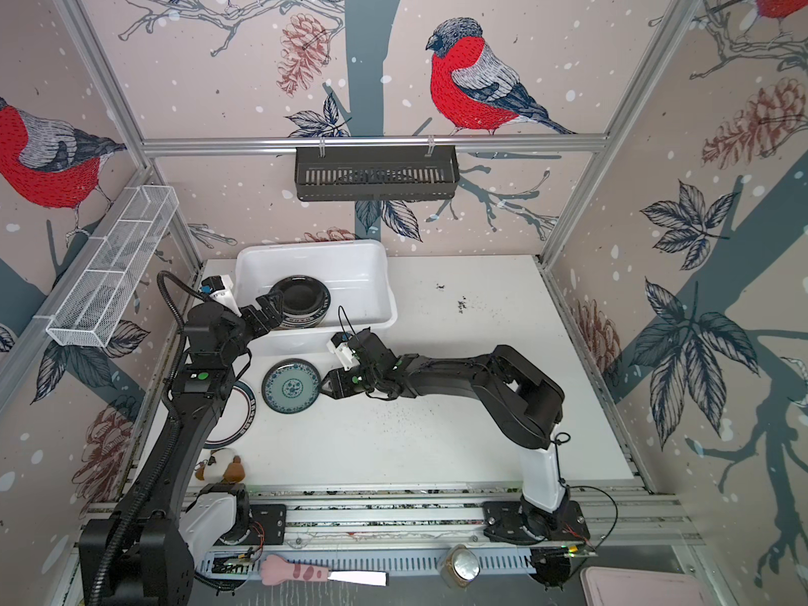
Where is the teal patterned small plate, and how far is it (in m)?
(291, 385), 0.951 m
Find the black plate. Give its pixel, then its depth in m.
(307, 291), 1.114 m
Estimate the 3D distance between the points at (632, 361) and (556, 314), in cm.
24.6
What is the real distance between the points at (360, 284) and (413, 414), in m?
0.447
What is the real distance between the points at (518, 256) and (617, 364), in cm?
44.6
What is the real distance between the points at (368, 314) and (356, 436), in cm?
36.7
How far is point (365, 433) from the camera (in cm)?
87.4
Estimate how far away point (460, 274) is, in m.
1.225
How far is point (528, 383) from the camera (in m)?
0.555
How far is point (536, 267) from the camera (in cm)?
123.6
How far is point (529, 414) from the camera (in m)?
0.511
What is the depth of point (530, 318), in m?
1.090
